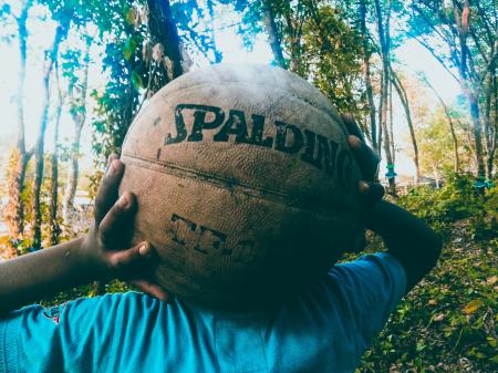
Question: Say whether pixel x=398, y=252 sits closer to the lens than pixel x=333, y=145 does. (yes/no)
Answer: No.

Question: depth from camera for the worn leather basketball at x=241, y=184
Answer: About 57.5 centimetres.

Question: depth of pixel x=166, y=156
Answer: About 59.8 centimetres.

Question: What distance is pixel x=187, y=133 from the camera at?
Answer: About 58.9 centimetres.

